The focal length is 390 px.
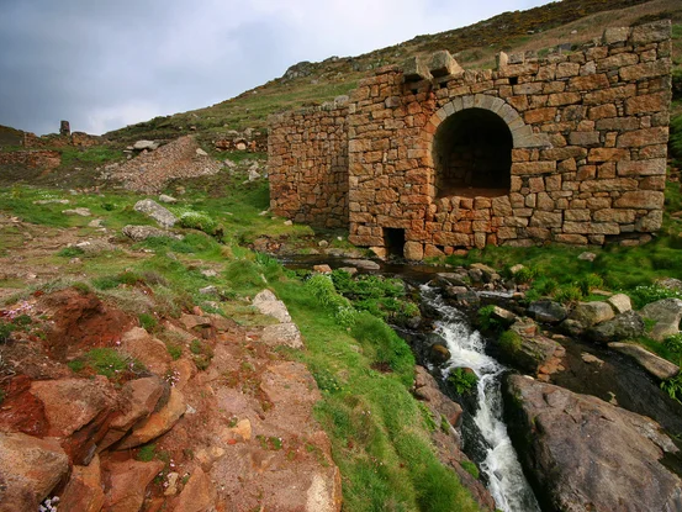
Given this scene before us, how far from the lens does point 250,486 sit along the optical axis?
9.03 ft

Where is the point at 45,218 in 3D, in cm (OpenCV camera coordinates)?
(-666, -84, 899)

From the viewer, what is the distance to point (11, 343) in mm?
2604

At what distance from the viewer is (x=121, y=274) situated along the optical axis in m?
4.47

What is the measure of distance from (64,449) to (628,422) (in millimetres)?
5684

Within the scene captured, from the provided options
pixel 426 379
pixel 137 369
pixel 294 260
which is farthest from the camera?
pixel 294 260

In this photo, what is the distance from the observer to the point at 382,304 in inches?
303

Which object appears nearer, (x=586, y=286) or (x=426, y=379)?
(x=426, y=379)

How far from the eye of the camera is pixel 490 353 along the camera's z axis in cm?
643

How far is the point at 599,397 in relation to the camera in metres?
5.20

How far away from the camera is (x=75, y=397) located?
95.1 inches

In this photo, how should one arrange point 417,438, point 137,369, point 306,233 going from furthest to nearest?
point 306,233, point 417,438, point 137,369

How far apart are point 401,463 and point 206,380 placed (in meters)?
1.99

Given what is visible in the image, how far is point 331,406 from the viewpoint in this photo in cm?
384

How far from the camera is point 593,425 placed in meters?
4.54

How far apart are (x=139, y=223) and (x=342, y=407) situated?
793 centimetres

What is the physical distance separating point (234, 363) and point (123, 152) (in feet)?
80.8

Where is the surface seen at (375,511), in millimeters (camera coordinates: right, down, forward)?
(274, 2014, 3095)

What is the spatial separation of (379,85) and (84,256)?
9.30m

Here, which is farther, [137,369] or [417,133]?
[417,133]

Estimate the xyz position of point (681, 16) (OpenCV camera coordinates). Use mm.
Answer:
(22750, -15989, 25758)

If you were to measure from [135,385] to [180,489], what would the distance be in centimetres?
77

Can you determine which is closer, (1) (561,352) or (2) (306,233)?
(1) (561,352)
